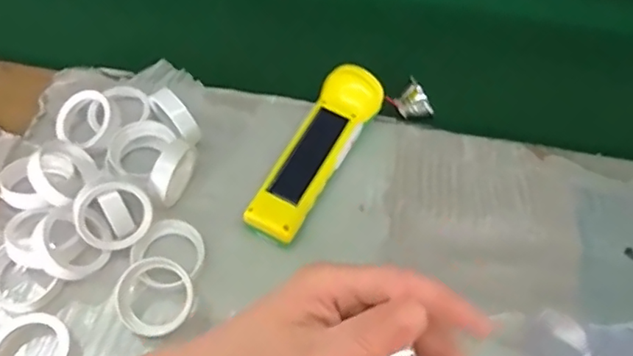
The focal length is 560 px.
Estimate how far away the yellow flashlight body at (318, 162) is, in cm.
45.9
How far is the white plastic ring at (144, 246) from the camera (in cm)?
42.3
